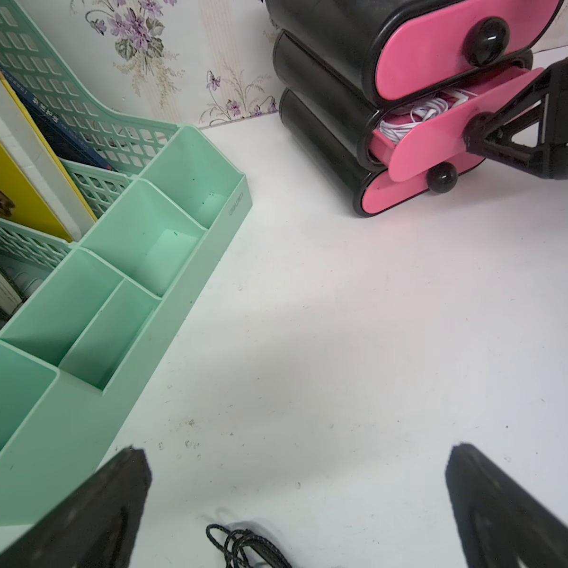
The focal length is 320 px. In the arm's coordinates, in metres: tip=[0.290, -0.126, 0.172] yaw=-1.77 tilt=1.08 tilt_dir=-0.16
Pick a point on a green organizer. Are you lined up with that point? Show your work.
Green organizer: at (2, 458)
Where the gripper would land if it went straight down: (313, 494)
Offset right in the image ≈ -0.168 m
Offset up in the image ≈ 0.012 m
Image right, in the arm's axes = (cos(yaw), sin(yaw)) = (cos(-1.77), sin(-1.77)) = (-0.198, -0.980)
Image up, in the arm's axes = (-sin(yaw), cos(yaw)) = (0.980, -0.198)
Move = offset right × image right + offset up × image up = -0.168 × (-0.198, -0.980) + 0.012 × (0.980, -0.198) = (0.045, 0.162) m
Target = tip + move = (0.290, -0.126) + (0.045, 0.162) = (0.335, 0.036) m
Length of the move = √(0.045² + 0.162²) = 0.168 m
Lined up (within 0.02 m)? 0.168 ≥ 0.02, so no
